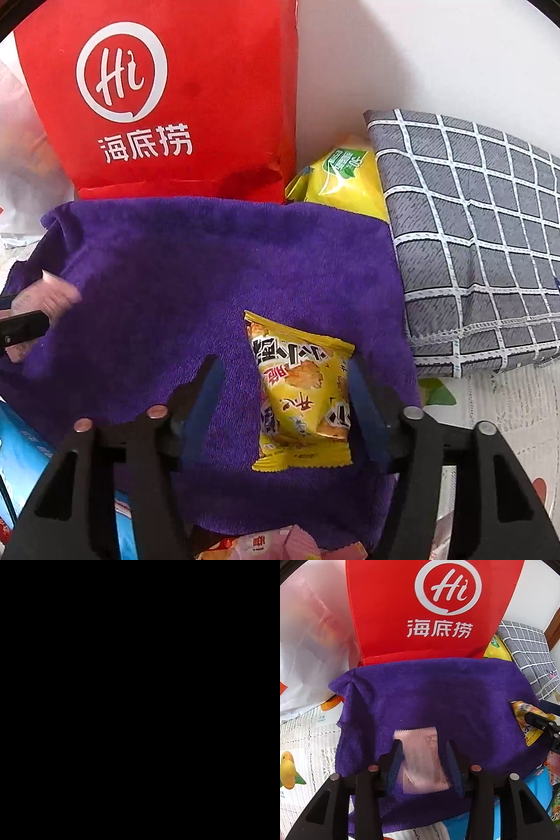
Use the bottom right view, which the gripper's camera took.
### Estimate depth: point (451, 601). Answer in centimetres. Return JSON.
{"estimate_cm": 12.6}

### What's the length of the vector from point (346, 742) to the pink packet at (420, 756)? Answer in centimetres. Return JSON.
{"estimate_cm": 8.5}

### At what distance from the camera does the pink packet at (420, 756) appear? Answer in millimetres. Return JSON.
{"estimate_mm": 146}

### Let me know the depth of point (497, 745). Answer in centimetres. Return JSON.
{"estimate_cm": 16.5}

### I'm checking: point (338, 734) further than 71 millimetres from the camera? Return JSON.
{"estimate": true}

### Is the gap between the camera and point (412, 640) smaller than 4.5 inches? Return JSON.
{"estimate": false}

